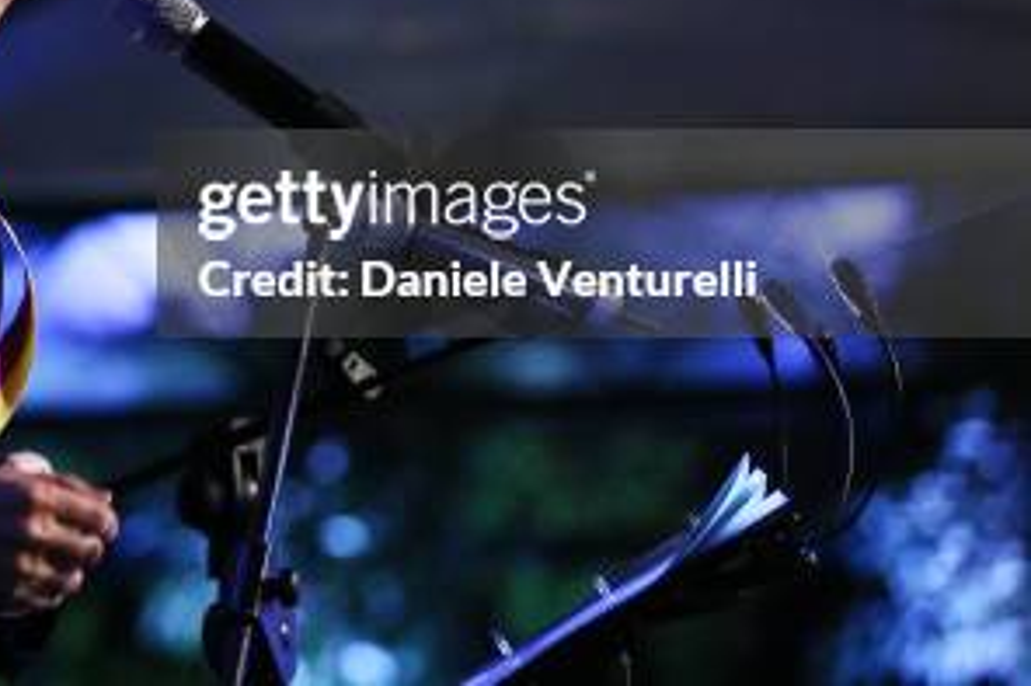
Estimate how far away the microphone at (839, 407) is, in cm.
455.3
